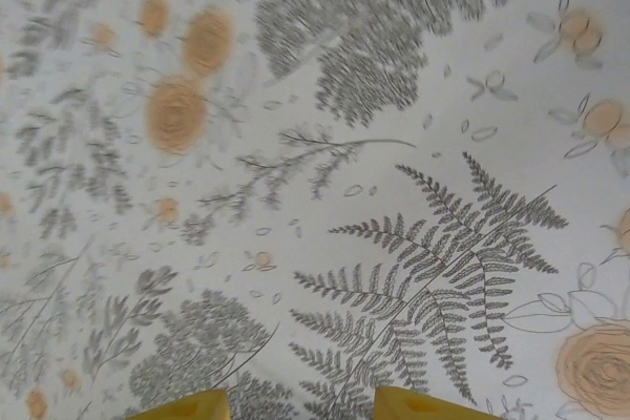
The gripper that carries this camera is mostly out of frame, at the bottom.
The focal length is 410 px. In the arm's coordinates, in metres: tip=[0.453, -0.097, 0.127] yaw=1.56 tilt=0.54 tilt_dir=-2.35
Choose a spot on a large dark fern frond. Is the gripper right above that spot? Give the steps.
Large dark fern frond: at (429, 294)
Where the gripper would land: (390, 310)
Error right in the picture ≈ 0.018 m
Error up in the picture ≈ 0.009 m
Picture right, in the arm's axes = (cos(yaw), sin(yaw)) = (cos(1.56), sin(1.56)) = (0.011, 1.000)
Picture up, in the arm's axes = (-sin(yaw), cos(yaw)) = (-1.000, 0.011)
Move = error right · picture right + error up · picture up = 0.018 · (0.011, 1.000) + 0.009 · (-1.000, 0.011) = (-0.009, 0.018) m
Target = tip + move = (0.453, -0.097) + (-0.009, 0.018) = (0.444, -0.079) m
Length of the move = √((-0.009)² + 0.018²) = 0.02012 m
Lined up (within 0.02 m)? 0.02012 ≥ 0.02, so no
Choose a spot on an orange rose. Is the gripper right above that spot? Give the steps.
Orange rose: at (595, 370)
Where the gripper would land: (390, 310)
Error right in the picture ≈ 0.083 m
Error up in the picture ≈ -0.019 m
Picture right, in the arm's axes = (cos(yaw), sin(yaw)) = (cos(1.56), sin(1.56)) = (0.011, 1.000)
Picture up, in the arm's axes = (-sin(yaw), cos(yaw)) = (-1.000, 0.011)
Move = error right · picture right + error up · picture up = 0.083 · (0.011, 1.000) + (-0.019) · (-1.000, 0.011) = (0.020, 0.083) m
Target = tip + move = (0.453, -0.097) + (0.020, 0.083) = (0.473, -0.014) m
Length of the move = √(0.020² + 0.083²) = 0.085 m
Lined up (within 0.02 m)? 0.085 ≥ 0.02, so no
